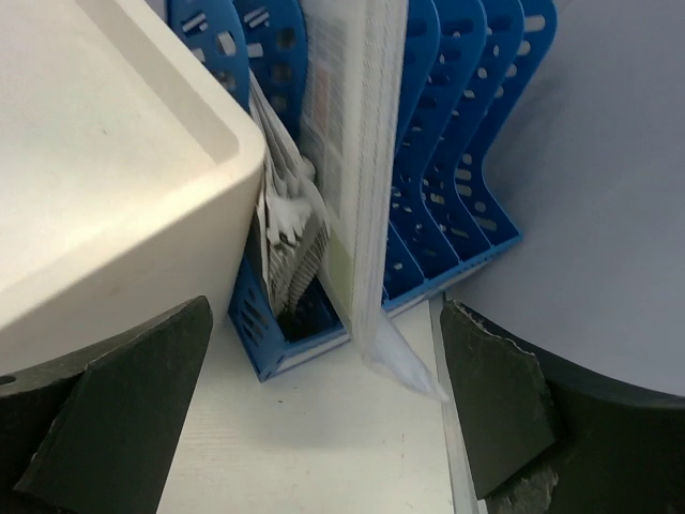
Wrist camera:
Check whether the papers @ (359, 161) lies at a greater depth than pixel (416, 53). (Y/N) N
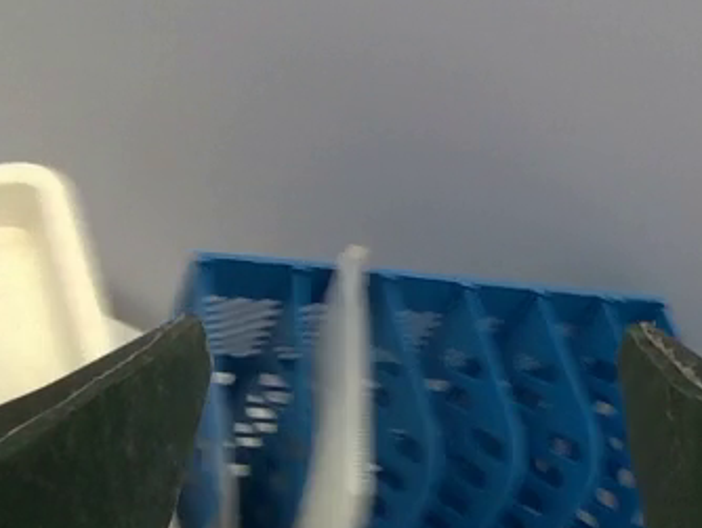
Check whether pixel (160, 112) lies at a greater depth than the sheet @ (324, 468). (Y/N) Y
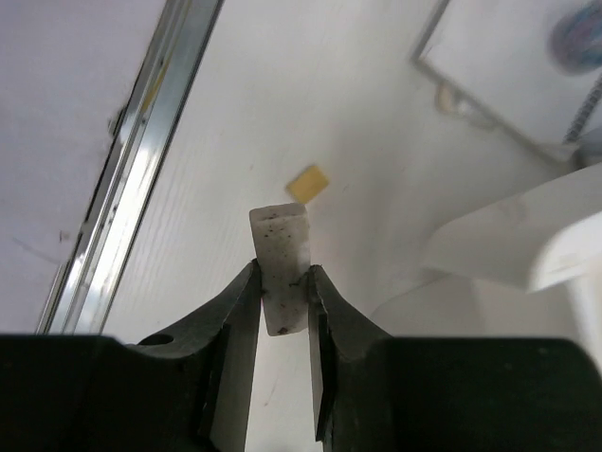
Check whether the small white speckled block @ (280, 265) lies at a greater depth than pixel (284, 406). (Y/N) N
